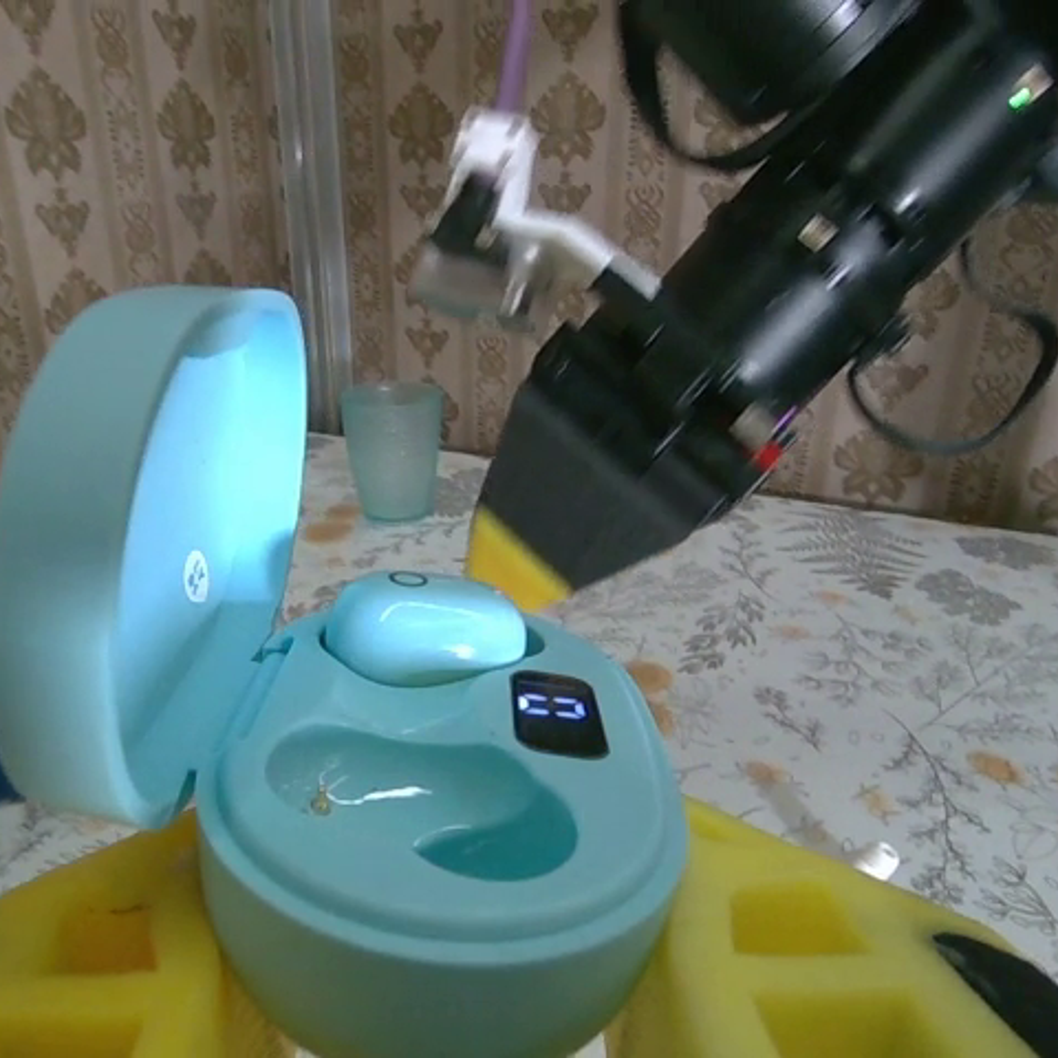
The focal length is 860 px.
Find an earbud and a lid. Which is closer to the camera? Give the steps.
Earbud: at (408, 629), depth ≈ 8.5 cm
Lid: at (164, 369), depth ≈ 5.2 cm
Comparison: 5.2 < 8.5
Answer: lid
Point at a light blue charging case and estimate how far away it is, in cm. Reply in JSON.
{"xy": [417, 887], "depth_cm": 5.5}
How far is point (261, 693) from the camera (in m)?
0.078
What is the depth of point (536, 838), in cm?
6.7
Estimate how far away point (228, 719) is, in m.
0.077
